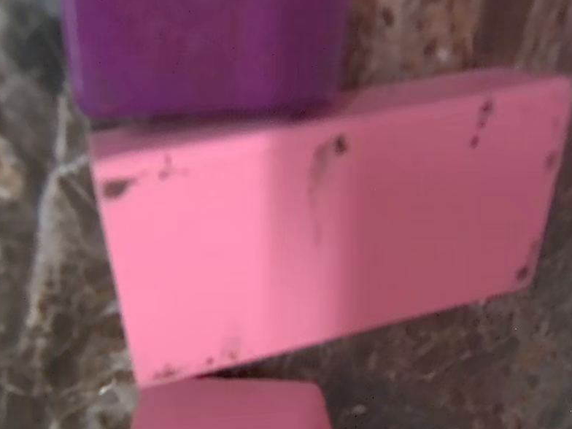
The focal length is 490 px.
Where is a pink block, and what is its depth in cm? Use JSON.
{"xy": [290, 234], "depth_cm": 6.0}
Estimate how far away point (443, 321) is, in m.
0.095
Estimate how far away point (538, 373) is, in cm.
10.9
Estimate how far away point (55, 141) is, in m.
0.063
